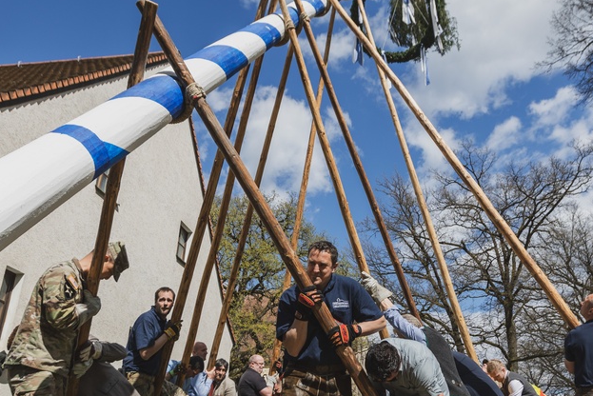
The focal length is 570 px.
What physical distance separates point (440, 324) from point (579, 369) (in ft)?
45.1

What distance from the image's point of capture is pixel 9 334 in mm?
9438

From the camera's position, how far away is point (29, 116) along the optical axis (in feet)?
33.0

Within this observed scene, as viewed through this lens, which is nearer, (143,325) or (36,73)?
(143,325)

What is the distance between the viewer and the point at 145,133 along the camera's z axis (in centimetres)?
251

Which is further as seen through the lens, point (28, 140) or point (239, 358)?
point (239, 358)

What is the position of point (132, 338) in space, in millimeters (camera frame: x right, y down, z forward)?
(-1525, 1332, 5512)

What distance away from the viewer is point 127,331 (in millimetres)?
12740

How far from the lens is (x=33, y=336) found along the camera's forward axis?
149 inches

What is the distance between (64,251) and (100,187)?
222cm

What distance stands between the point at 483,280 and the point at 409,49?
9173 millimetres

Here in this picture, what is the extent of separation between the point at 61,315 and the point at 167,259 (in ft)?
37.2

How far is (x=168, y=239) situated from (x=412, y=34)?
7930 mm

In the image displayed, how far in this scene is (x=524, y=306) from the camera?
17325 mm

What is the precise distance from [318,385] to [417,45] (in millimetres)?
9403

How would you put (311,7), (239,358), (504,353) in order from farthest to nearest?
1. (239,358)
2. (504,353)
3. (311,7)

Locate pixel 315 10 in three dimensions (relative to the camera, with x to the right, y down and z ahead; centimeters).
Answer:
(32, -285, 891)

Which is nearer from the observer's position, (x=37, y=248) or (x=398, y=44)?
(x=37, y=248)

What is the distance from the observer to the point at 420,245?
19037 millimetres

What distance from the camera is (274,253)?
2439 centimetres

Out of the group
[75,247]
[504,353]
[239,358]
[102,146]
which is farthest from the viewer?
[239,358]

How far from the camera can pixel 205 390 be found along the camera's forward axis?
7.65 m

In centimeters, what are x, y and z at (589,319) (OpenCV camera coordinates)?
(265, 109, 480)
